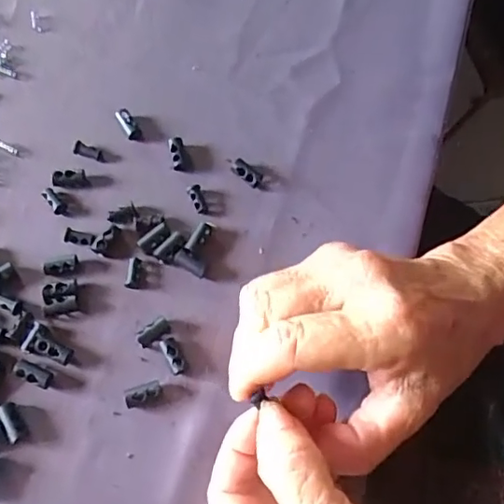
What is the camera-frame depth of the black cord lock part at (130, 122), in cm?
33.0
